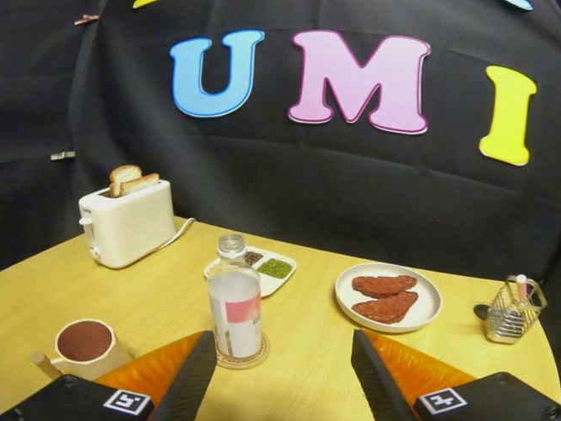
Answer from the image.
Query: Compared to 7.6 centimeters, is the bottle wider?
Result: no
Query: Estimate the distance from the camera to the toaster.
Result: ~50 centimeters
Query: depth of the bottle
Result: ~26 centimeters
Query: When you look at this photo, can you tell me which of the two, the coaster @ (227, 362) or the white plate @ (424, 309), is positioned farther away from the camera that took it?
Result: the white plate
